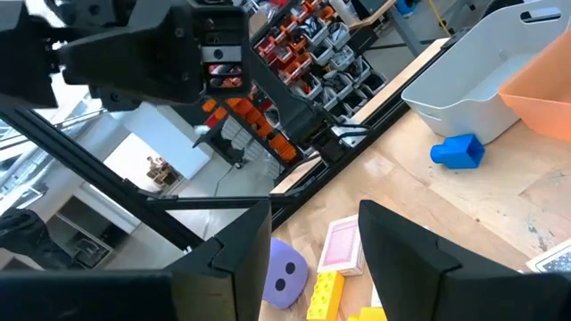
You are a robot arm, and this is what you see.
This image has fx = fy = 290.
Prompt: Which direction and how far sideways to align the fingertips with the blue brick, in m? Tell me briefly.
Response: Should be 0.205 meters to the right.

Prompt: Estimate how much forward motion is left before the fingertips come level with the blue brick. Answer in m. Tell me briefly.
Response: Approximately 0.249 meters.

